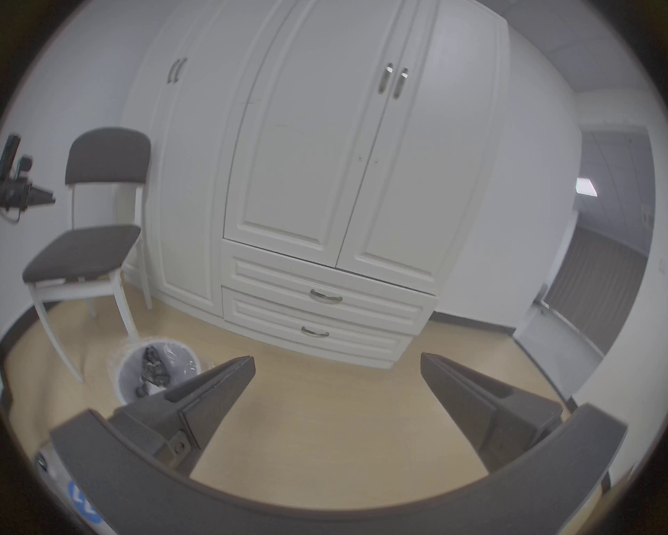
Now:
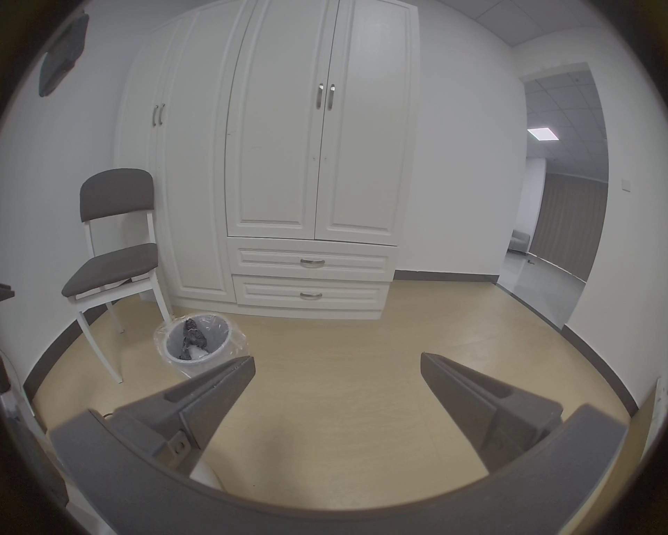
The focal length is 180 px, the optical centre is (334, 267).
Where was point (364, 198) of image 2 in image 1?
[413, 228]
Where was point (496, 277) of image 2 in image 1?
[513, 329]
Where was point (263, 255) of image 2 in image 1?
[264, 273]
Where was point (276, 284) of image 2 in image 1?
[274, 310]
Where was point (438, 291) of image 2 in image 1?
[454, 339]
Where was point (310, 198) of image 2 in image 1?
[343, 212]
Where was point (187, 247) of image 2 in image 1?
[175, 239]
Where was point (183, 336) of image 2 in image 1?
[141, 366]
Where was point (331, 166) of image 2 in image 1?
[381, 174]
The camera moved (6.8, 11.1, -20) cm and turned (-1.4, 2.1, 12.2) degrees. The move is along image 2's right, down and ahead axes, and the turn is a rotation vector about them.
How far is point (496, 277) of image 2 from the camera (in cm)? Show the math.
Match in image 1: (513, 329)
Lens distortion: too large to triangulate
Estimated depth ~ 166.0 cm
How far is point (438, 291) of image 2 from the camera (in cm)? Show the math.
Match in image 1: (454, 339)
Lens distortion: too large to triangulate
Estimated depth ~ 139.8 cm
